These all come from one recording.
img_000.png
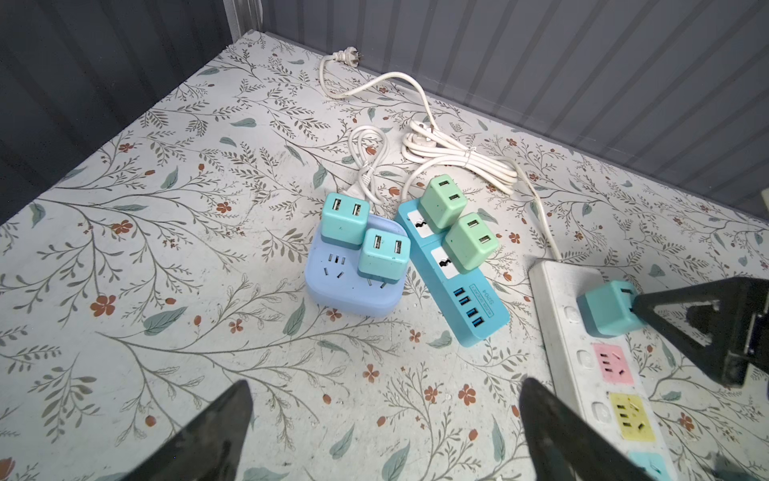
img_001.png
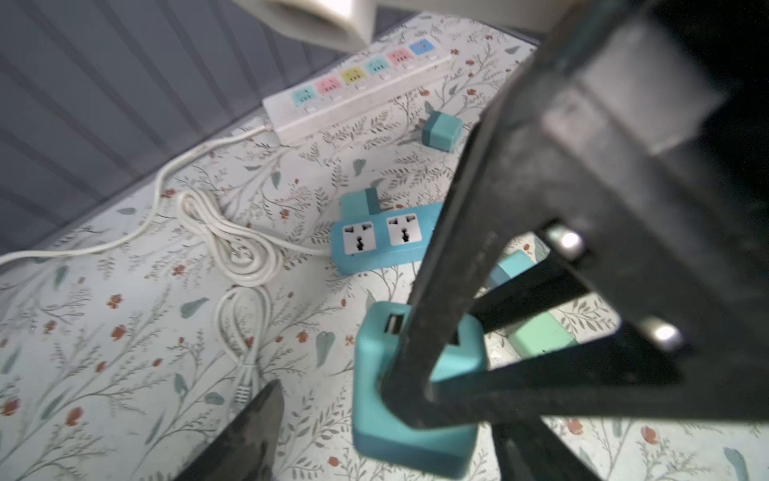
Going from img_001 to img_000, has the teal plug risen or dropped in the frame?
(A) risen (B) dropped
(B)
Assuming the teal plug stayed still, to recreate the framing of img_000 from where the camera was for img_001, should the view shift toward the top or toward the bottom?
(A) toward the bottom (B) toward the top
(B)
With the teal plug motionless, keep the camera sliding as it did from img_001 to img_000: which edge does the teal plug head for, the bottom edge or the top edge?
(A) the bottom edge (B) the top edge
(A)
